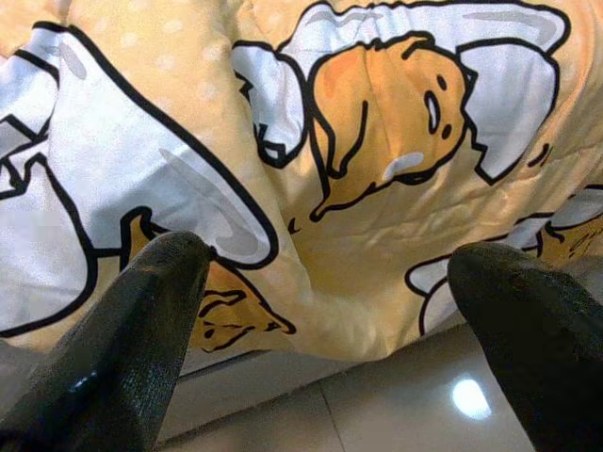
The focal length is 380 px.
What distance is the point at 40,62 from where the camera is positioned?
240 mm

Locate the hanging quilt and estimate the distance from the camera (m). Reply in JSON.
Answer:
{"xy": [376, 189], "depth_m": 0.275}

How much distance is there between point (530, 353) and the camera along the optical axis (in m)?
0.07

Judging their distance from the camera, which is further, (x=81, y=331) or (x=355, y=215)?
(x=355, y=215)

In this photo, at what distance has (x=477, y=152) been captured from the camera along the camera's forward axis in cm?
29.6

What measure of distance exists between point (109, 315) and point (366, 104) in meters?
0.23

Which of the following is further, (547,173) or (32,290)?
(547,173)

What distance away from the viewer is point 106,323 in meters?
0.06

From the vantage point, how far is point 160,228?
22.0 cm

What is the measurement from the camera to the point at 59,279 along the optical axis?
0.21 metres

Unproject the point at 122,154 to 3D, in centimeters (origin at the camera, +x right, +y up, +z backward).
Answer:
(-9.6, 3.7, -20.4)

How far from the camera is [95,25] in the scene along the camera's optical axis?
0.733 ft

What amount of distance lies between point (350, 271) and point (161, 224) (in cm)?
17.6

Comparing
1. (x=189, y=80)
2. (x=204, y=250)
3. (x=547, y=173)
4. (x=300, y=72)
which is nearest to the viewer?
(x=204, y=250)

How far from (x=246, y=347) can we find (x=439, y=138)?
0.23 meters

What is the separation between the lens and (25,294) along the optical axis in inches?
8.51

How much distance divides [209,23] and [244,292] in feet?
0.55

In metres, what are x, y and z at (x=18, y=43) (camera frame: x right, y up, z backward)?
(-0.201, 0.127, -0.270)
